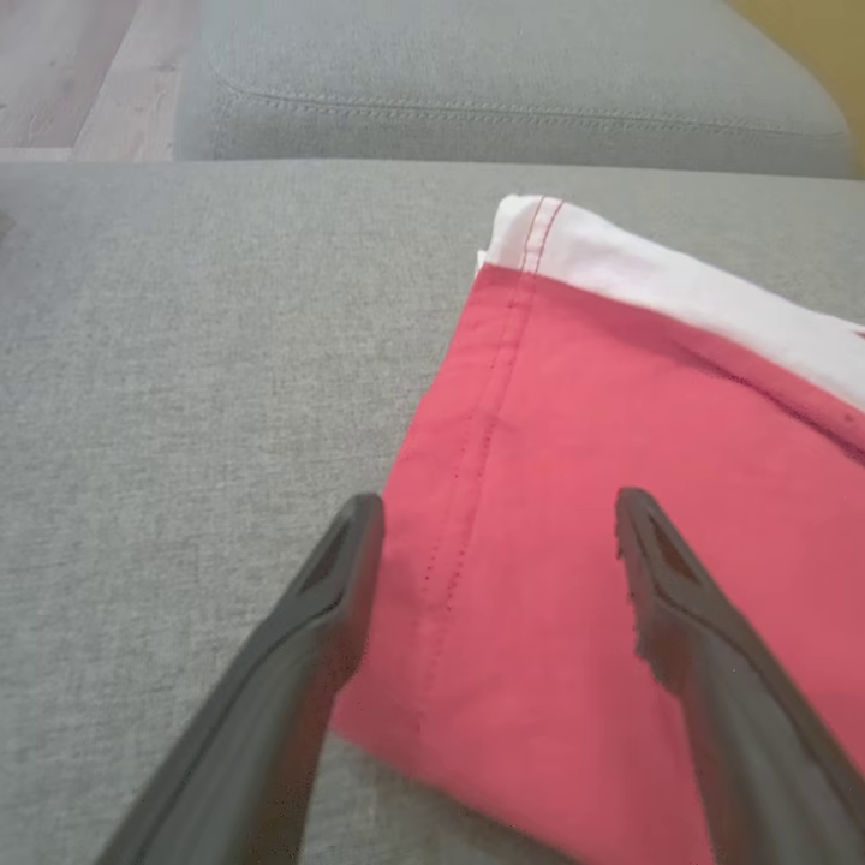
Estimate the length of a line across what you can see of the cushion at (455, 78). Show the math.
True span: about 52.3 cm
Edges: (183, 71), (822, 89)
Apparent span = sqrt((822 - 183)^2 + (89 - 71)^2) = 639 px
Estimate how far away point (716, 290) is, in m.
0.161
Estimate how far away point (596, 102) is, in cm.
41.8
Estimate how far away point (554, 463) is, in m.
0.142
